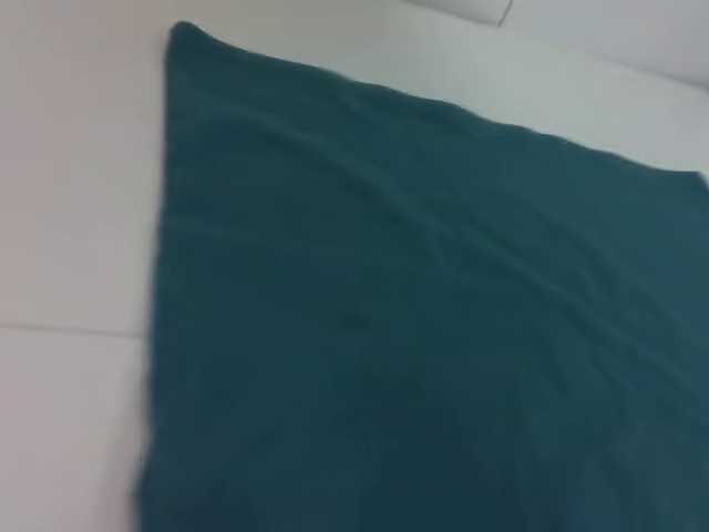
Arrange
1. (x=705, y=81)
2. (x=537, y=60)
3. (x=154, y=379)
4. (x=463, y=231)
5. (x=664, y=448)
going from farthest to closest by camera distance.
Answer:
(x=705, y=81)
(x=537, y=60)
(x=463, y=231)
(x=664, y=448)
(x=154, y=379)

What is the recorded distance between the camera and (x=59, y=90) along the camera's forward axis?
1.352ft

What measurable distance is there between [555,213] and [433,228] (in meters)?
0.126

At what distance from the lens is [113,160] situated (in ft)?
1.246

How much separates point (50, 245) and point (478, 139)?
360 mm

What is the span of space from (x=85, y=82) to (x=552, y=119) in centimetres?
43.0

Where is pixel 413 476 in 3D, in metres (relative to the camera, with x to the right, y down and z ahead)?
(0.028, 0.086, 0.284)

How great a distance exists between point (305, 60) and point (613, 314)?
0.315m

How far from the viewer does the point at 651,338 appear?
424 mm

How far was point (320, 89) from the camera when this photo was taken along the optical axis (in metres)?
0.521

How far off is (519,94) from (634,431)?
415 millimetres

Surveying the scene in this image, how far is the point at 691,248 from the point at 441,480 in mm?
362

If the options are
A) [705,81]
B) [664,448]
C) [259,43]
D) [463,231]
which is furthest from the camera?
[705,81]

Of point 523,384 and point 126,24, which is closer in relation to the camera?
point 523,384

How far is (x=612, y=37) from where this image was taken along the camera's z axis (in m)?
0.870

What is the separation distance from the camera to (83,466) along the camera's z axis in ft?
0.794

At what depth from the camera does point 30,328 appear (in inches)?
10.94

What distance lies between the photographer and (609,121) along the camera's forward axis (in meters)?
0.709

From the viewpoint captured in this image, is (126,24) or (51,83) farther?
(126,24)

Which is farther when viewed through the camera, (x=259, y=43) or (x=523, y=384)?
(x=259, y=43)

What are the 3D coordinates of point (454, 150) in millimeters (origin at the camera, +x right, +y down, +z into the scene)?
(84, -94, 530)

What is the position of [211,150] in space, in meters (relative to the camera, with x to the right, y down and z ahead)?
(-0.083, -0.073, 0.412)

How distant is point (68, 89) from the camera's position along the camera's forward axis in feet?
1.365
